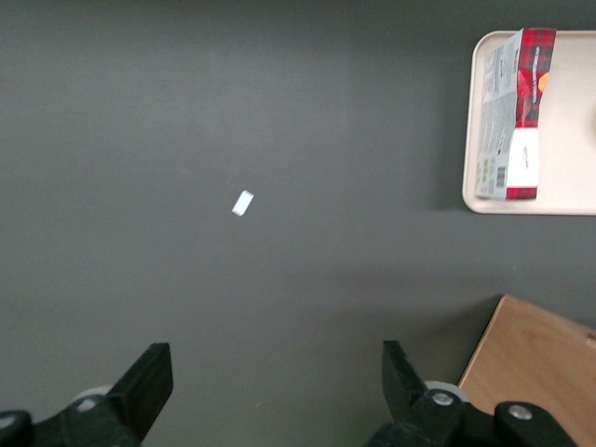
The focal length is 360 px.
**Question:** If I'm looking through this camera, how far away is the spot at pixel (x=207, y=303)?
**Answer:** Roughly 23.7 inches

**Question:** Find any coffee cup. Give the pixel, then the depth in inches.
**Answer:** No coffee cup in view

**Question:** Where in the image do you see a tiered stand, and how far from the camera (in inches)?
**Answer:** Can't see any tiered stand

